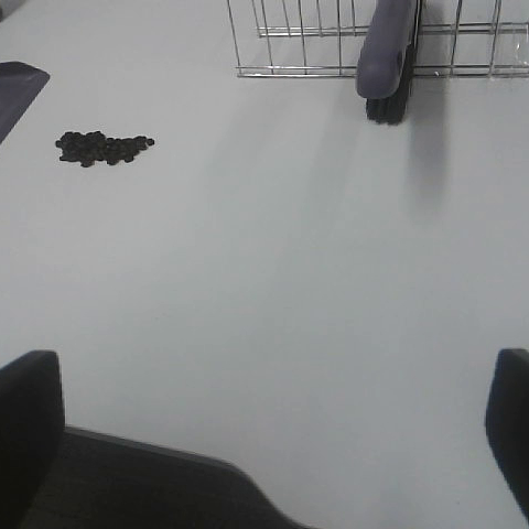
the purple brush @ (x=389, y=54) side relative to gripper (left/right):
right
jaw tips to the purple brush @ (x=389, y=54) forward along the gripper's axis:
273 mm
